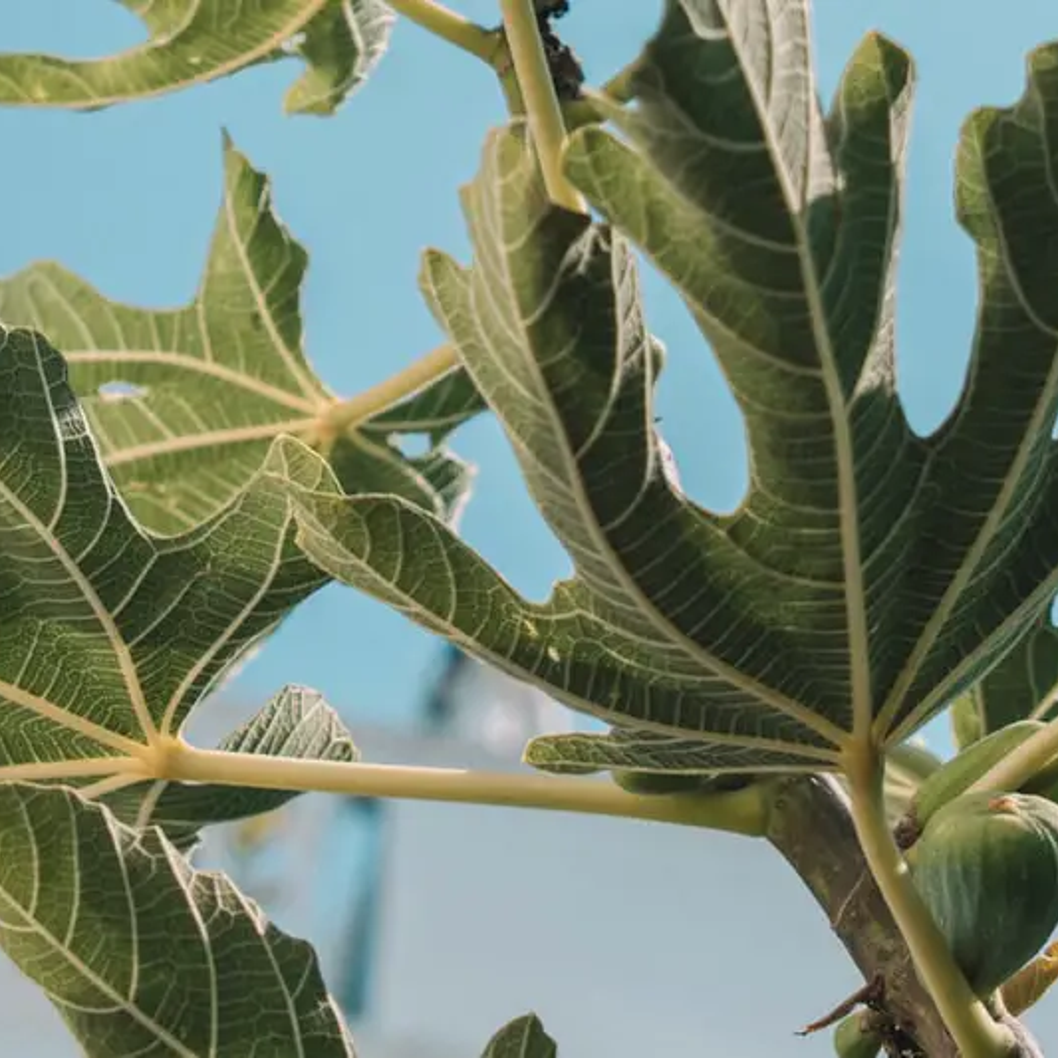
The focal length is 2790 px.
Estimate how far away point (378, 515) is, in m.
0.52
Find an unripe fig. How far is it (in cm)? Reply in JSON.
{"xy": [997, 880], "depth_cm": 49.5}
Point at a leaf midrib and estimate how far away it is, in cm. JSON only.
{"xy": [826, 386], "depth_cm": 48.7}
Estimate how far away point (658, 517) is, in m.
0.50
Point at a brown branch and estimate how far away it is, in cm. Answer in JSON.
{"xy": [860, 912], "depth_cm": 54.4}
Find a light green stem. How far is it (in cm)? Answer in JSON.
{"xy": [467, 787], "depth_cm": 58.9}
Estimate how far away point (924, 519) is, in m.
0.52
